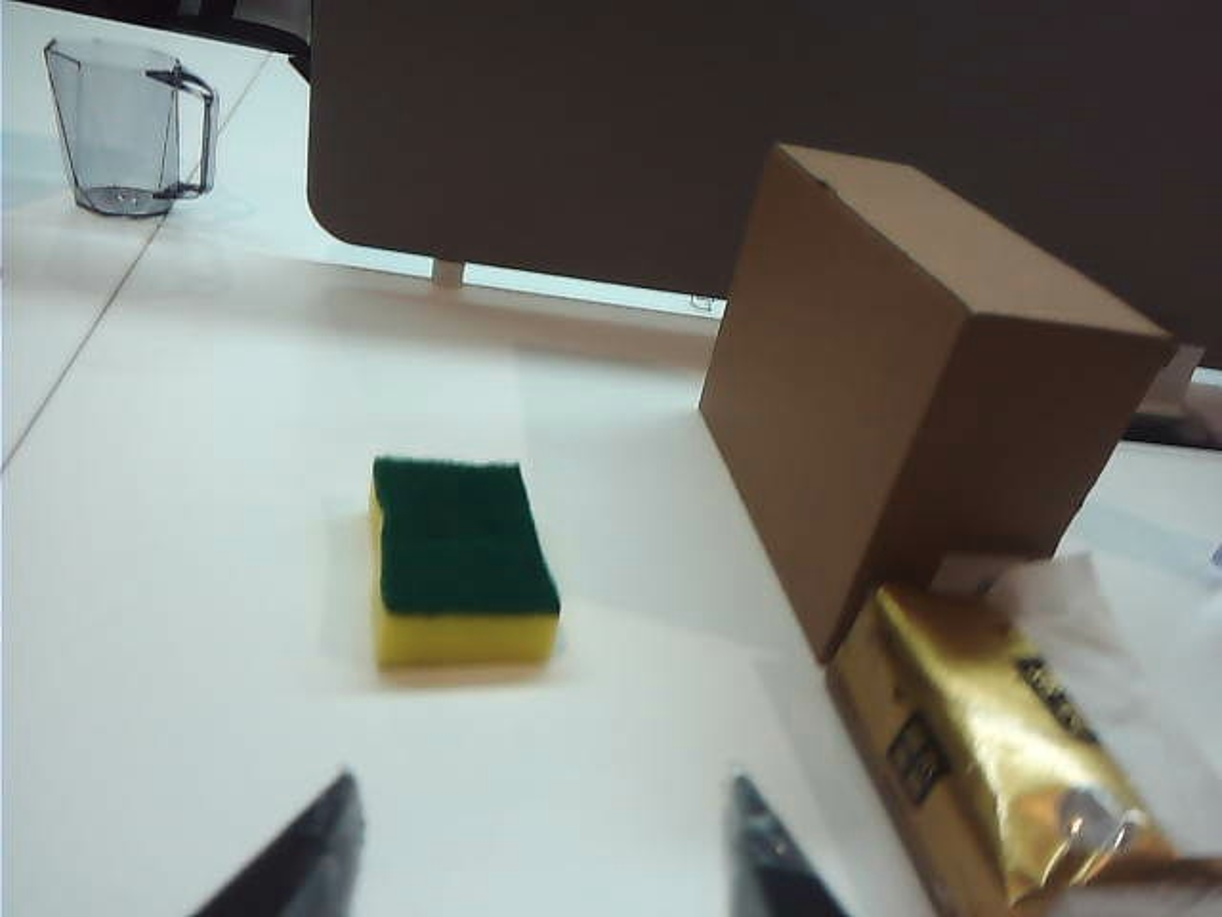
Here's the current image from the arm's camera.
The width of the sponge is 6.9 centimetres.
